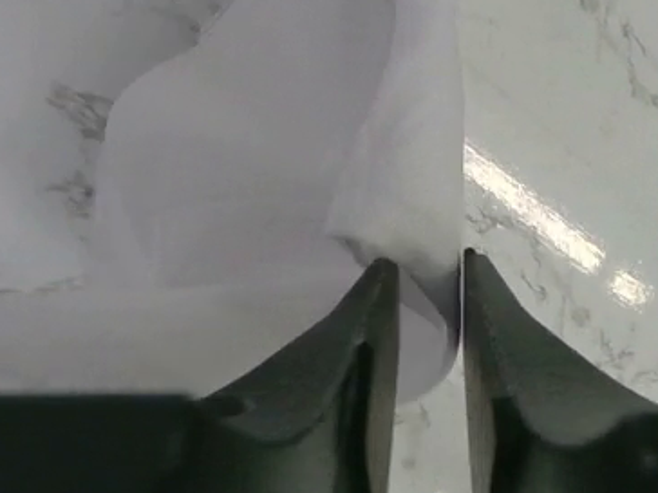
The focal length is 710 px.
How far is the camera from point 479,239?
0.41 meters

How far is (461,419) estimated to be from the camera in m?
0.42

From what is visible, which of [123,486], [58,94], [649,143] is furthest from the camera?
[649,143]

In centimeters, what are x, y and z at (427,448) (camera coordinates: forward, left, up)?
(42.0, -5.8, -11.7)

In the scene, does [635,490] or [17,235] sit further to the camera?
[17,235]

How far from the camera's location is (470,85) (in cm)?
40.3

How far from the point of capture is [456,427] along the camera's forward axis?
0.42 m

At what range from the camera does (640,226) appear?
16.78 inches

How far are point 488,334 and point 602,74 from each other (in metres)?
0.37

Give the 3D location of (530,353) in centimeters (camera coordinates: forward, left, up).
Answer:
(9.0, -2.6, -1.4)

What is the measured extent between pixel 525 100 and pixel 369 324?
336mm

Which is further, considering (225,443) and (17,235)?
(17,235)

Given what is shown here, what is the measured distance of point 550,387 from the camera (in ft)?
0.26

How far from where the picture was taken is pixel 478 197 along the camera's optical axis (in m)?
0.41

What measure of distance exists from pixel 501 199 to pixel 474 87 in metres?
0.07

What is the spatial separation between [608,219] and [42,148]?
32.1 centimetres

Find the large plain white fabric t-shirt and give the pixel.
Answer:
(263,139)

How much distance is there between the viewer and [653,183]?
42.5 cm
